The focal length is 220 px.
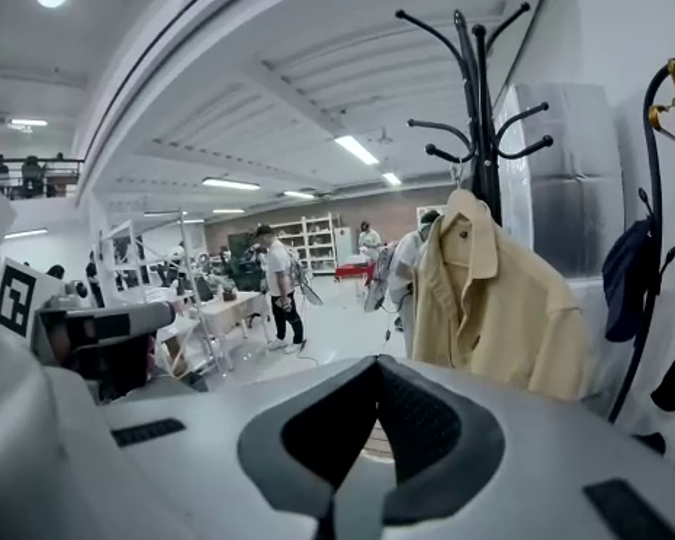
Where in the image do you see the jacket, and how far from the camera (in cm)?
(491, 302), 28.3 cm

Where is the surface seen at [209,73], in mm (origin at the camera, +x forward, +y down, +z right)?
(1092, -1276, -940)

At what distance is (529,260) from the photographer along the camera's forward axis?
22.6 cm

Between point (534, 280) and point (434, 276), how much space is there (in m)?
0.261

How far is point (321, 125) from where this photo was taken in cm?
222.3

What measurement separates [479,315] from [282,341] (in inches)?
125.61

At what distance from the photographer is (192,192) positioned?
4.404 m

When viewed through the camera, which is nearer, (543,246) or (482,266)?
(482,266)

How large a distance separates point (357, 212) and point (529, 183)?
15.298 feet

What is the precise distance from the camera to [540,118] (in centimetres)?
39.8

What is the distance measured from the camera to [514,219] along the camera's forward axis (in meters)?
0.663

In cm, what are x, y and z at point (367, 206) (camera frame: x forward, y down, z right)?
(492.2, -146.8, 68.4)

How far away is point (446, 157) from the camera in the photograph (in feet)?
1.166

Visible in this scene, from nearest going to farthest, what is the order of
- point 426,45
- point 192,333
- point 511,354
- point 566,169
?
1. point 511,354
2. point 566,169
3. point 426,45
4. point 192,333

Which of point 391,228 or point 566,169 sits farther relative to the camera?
point 391,228

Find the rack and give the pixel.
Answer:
(476, 79)

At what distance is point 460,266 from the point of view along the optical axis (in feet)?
1.386

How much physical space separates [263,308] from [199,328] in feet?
3.231

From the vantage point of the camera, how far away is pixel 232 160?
3.410m
